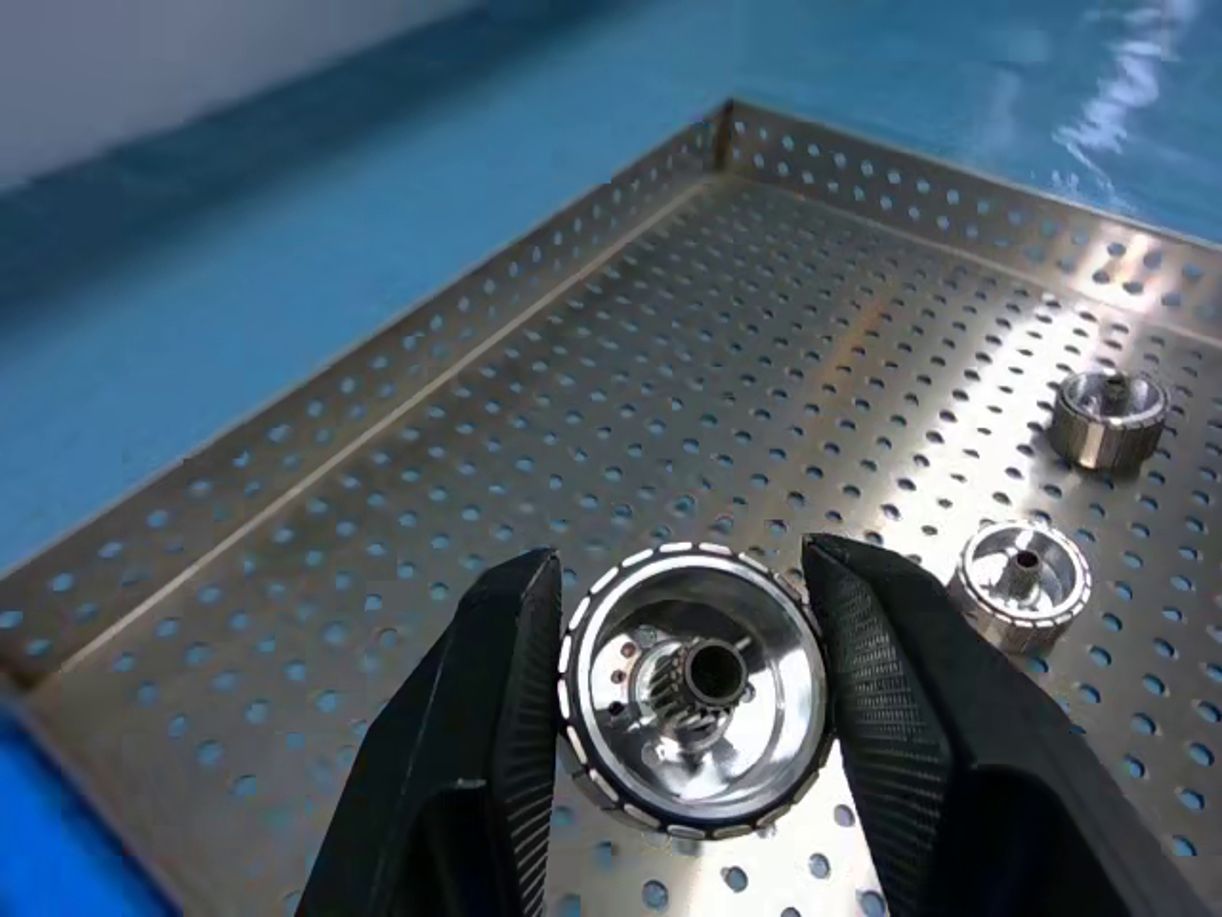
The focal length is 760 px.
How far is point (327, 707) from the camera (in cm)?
21.9
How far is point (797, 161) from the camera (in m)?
0.40
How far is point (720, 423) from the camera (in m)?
0.29
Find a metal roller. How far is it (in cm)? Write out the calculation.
Position in the image: (1110, 415)
Opposite edges: (1096, 468), (1120, 373)
Span in the image = √((1120 − 1096)² + (468 − 373)²) = 98 px
Actual span ≈ 3.7 cm
Depth = focal length × actual span / span in the image = 760 × 3.7 / 98 = 28.7 cm
